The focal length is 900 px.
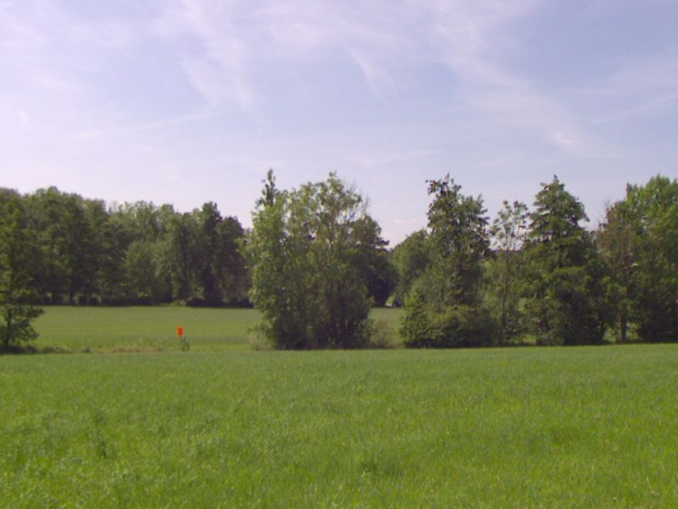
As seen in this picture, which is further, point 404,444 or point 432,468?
point 404,444

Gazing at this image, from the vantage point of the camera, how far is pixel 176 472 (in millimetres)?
8173

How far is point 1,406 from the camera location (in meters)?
15.1

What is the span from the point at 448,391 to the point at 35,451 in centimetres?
1007

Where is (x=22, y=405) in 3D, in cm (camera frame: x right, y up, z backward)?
(-525, -240, -1472)

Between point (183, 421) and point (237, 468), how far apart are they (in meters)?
4.04

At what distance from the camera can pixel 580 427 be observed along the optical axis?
495 inches

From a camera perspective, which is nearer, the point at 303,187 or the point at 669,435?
the point at 669,435

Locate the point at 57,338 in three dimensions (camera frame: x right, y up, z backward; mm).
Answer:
(-23565, -6810, -74894)

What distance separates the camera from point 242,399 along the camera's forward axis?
50.4ft

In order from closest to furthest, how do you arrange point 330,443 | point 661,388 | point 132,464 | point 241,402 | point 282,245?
point 132,464
point 330,443
point 241,402
point 661,388
point 282,245

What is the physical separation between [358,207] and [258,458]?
65.3m

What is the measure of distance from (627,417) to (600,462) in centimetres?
430

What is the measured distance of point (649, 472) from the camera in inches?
365

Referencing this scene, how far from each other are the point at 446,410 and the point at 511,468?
518cm

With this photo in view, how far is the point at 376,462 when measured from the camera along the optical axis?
29.5ft

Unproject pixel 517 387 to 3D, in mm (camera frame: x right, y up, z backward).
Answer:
(3782, -2717, -19112)

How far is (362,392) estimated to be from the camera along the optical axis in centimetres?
1836

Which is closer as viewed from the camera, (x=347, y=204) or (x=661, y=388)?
(x=661, y=388)

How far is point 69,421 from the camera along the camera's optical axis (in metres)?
12.7

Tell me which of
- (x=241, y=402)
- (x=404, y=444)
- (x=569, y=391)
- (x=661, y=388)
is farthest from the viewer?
(x=661, y=388)

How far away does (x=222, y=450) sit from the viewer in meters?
9.66

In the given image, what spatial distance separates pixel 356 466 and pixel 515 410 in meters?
7.25
